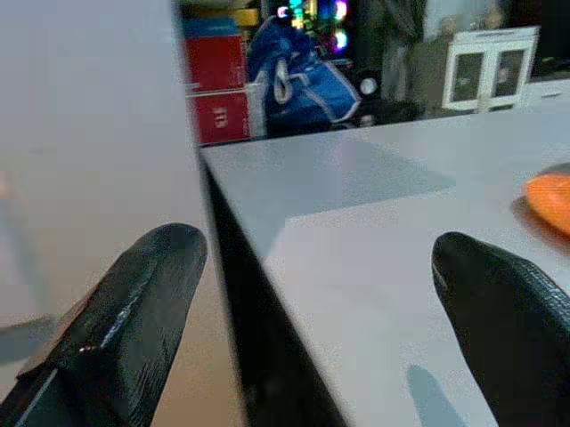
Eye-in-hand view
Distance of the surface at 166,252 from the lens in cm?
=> 8.0 cm
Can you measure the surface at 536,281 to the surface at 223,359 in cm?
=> 22.5 cm
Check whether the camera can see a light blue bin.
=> no
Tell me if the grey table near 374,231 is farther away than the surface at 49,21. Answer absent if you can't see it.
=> yes
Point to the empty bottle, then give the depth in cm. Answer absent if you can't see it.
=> absent
